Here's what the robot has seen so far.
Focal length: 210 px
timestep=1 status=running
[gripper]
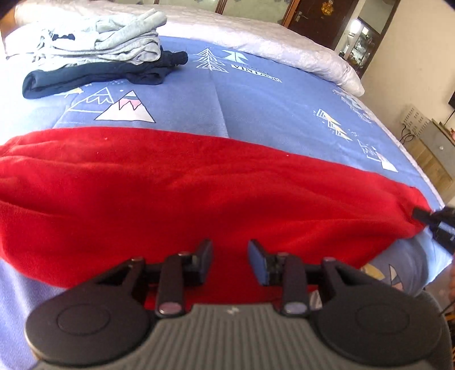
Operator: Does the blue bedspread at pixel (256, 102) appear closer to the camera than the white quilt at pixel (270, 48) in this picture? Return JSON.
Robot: {"value": true}
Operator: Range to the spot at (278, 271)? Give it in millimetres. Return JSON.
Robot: {"value_mm": 96}
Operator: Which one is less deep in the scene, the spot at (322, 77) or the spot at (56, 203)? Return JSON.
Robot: {"value": "spot at (56, 203)"}
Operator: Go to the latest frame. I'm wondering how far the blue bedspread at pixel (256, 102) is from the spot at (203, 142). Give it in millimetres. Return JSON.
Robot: {"value_mm": 238}
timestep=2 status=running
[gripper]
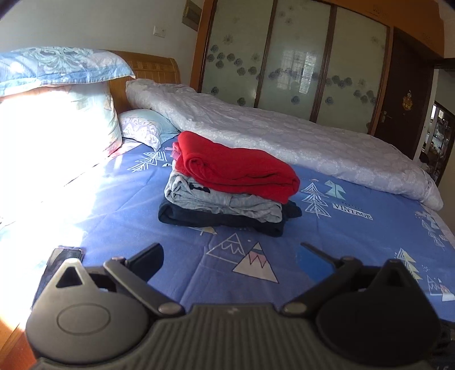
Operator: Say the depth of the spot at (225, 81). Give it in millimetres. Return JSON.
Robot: {"value_mm": 1996}
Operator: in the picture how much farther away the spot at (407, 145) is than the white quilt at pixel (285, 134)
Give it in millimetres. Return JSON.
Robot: {"value_mm": 758}
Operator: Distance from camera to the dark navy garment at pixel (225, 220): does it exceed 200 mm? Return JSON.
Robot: {"value": true}
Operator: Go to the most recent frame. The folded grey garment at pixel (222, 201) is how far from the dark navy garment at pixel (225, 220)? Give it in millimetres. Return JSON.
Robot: {"value_mm": 57}
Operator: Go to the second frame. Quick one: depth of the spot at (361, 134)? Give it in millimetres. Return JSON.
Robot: {"value_mm": 1327}
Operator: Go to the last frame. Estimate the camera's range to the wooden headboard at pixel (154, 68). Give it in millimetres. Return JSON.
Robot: {"value_mm": 1256}
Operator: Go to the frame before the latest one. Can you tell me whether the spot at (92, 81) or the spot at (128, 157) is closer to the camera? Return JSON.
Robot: {"value": "spot at (128, 157)"}
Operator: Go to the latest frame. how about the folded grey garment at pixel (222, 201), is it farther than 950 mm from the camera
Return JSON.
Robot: {"value": false}
